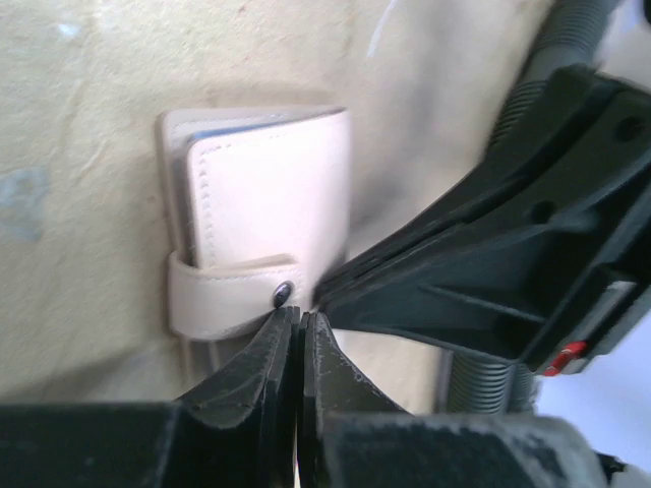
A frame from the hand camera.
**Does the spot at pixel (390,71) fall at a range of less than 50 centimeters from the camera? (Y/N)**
Y.

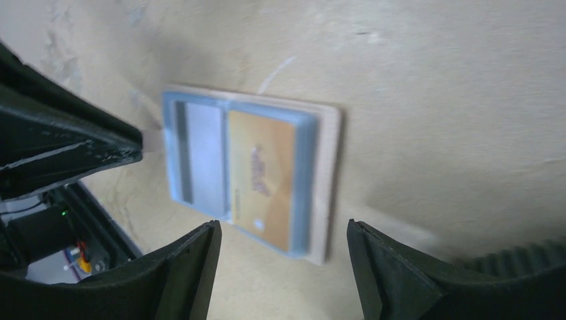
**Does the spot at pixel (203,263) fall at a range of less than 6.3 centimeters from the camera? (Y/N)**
N.

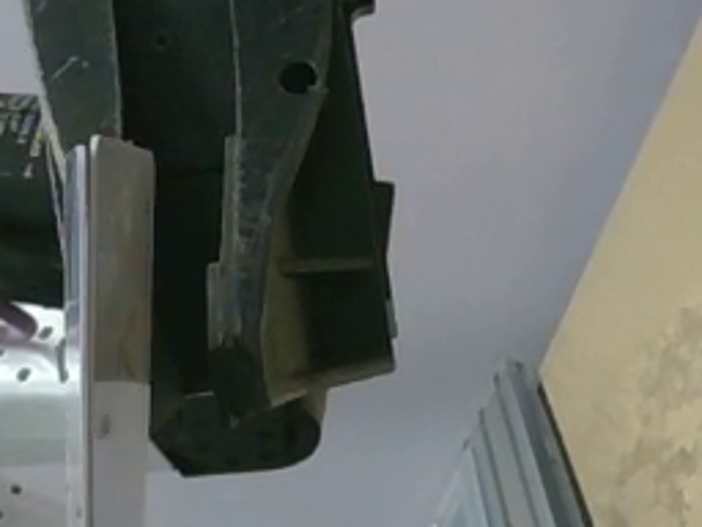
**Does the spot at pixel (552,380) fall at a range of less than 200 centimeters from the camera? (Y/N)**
Y.

